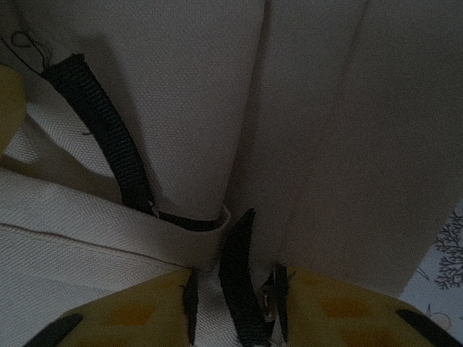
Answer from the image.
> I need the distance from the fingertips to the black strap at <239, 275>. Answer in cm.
0.2
